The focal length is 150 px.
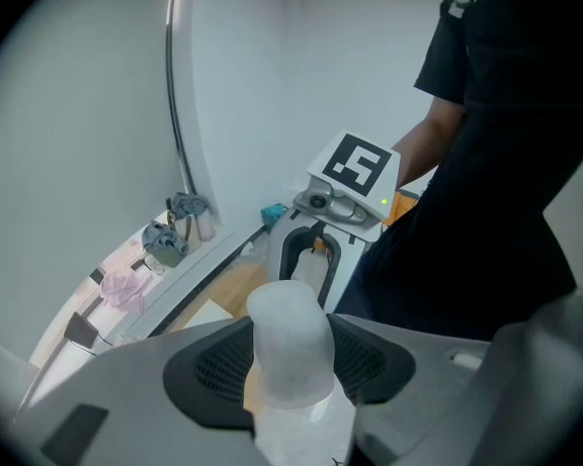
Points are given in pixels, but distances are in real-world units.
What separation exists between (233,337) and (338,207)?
144 mm

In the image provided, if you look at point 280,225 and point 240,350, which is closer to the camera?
point 240,350

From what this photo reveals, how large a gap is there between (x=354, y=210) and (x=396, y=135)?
1.562 metres

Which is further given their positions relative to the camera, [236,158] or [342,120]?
[342,120]

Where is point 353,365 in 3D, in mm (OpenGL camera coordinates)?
(33, -70, -62)

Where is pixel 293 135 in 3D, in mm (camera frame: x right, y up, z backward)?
(17, 1064, -1519)

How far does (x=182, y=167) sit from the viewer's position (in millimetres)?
965

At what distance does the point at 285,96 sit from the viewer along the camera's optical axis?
4.118ft

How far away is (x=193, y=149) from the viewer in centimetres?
85.8

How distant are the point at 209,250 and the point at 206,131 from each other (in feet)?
2.794

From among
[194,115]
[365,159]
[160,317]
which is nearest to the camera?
[365,159]

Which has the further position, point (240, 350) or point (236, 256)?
point (236, 256)

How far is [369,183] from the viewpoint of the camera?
0.131 meters

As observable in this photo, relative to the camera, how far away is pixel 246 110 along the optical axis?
97.7cm

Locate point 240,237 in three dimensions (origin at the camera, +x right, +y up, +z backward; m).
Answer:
(-0.495, -0.038, -1.435)

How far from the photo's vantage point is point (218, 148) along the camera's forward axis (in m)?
0.917

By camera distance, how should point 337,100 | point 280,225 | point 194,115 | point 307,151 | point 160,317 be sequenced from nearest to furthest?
1. point 280,225
2. point 194,115
3. point 160,317
4. point 337,100
5. point 307,151

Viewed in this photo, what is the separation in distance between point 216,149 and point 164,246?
2.342ft

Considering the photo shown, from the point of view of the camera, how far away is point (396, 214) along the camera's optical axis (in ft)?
4.042

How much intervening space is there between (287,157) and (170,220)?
1.359m

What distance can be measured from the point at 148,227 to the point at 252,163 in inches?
37.37

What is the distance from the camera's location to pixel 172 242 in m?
0.812

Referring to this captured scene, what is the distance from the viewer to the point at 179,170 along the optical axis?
955 millimetres
